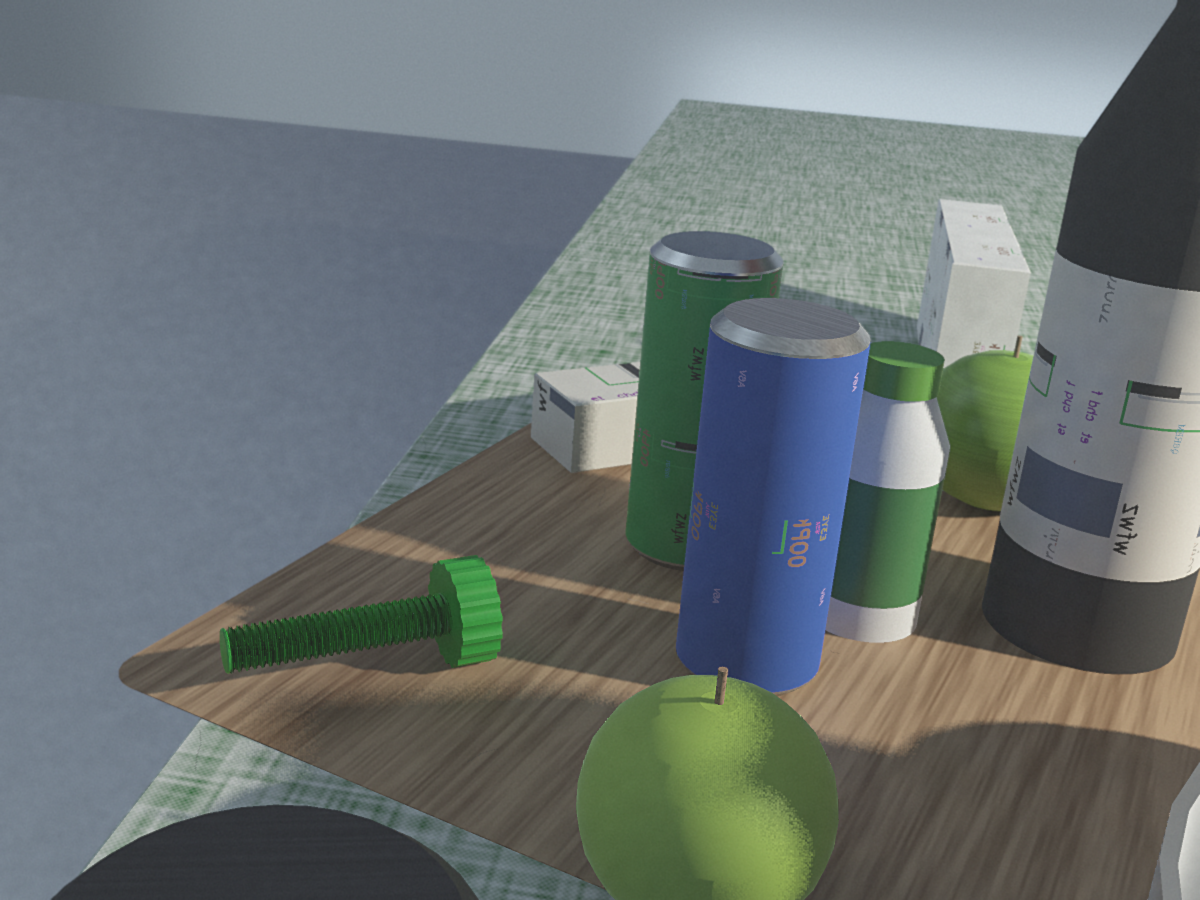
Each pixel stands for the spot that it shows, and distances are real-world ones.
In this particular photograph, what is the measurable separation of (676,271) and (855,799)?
0.674 ft

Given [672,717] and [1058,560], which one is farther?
[1058,560]

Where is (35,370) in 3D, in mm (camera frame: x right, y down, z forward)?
(-1072, -151, 2514)

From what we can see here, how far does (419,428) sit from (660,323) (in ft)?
6.22

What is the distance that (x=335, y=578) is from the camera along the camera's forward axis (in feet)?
1.73

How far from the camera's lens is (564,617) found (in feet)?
1.68

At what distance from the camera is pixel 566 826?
399 millimetres

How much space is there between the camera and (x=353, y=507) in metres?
2.07

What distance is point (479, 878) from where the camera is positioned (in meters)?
0.38

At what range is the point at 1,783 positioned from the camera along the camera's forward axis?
1.40 meters

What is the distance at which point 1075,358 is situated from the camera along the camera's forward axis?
1.549 feet

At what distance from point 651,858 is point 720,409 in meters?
0.16

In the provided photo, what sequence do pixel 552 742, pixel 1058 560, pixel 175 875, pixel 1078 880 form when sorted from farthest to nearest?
pixel 1058 560 > pixel 552 742 > pixel 1078 880 > pixel 175 875

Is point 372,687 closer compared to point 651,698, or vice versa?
point 651,698

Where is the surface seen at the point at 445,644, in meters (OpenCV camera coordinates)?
(-0.055, 0.070, 0.475)

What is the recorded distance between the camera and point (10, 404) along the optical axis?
2354mm

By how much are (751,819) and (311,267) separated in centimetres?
310.4

